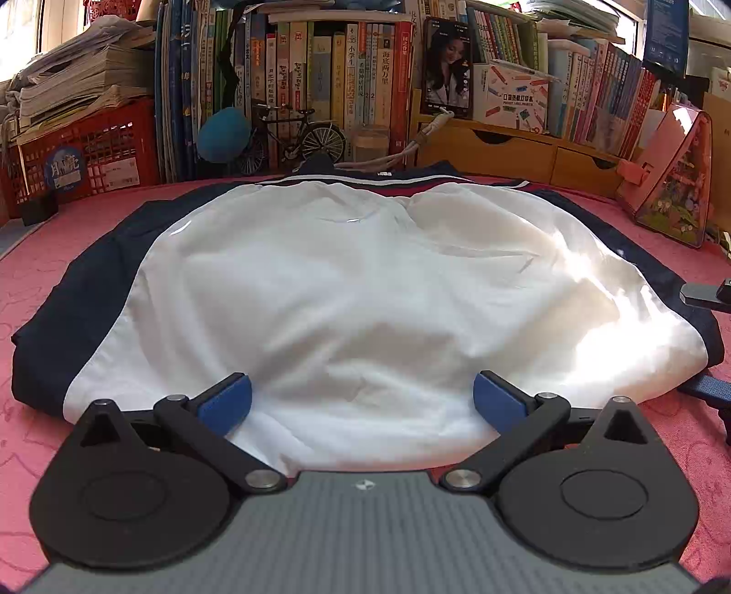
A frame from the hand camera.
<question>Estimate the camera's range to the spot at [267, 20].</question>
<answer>Roughly 34.1 centimeters</answer>
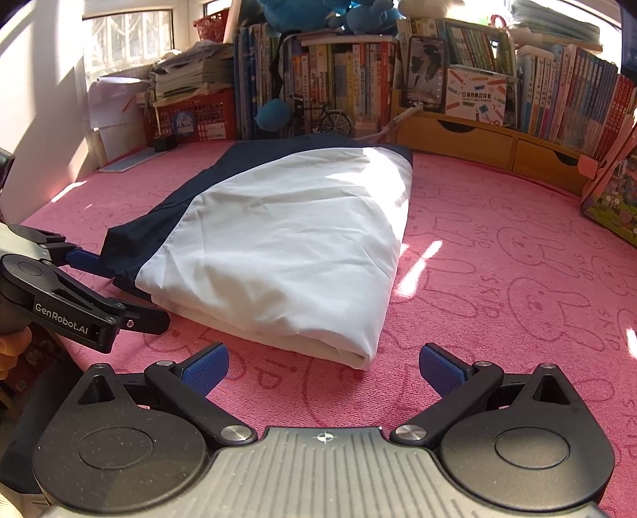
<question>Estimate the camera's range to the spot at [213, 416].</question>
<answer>Roughly 6.1 centimeters</answer>
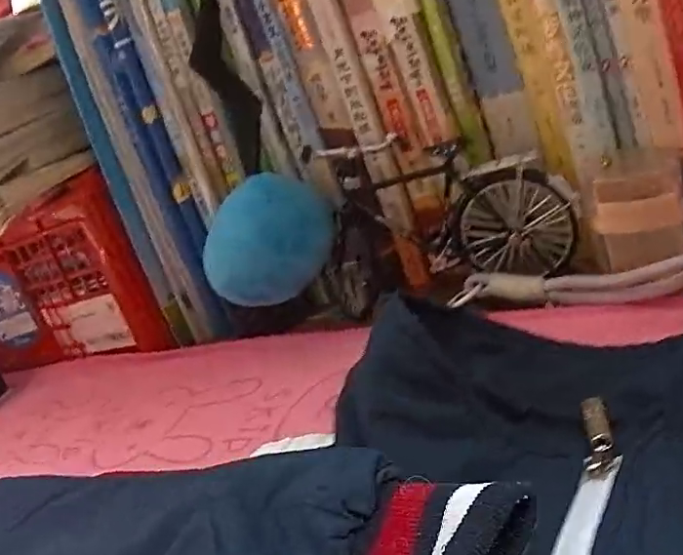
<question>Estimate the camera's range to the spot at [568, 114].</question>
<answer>Roughly 36.6 centimeters</answer>
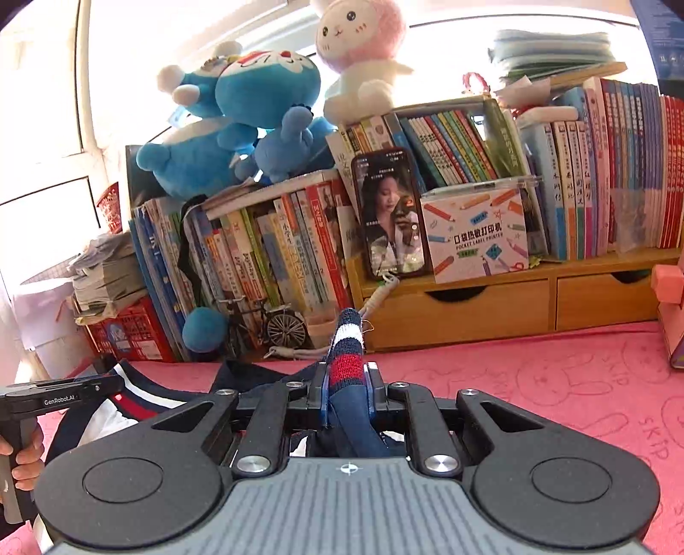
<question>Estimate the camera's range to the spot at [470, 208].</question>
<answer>Roughly 31.6 centimeters</answer>
